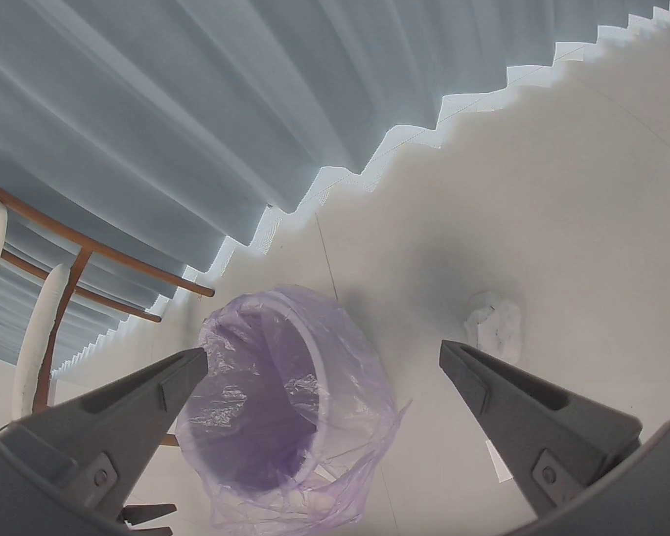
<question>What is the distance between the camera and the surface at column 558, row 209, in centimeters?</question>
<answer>33.9 cm</answer>
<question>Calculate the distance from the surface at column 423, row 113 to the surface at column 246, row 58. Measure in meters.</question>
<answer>0.395 m</answer>
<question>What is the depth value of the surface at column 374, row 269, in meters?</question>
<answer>0.493 m</answer>
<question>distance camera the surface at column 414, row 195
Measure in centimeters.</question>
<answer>50.0 cm</answer>
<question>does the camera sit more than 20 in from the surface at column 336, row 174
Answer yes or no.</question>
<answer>yes</answer>
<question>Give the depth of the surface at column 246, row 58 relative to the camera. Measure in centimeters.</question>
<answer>36.0 cm</answer>
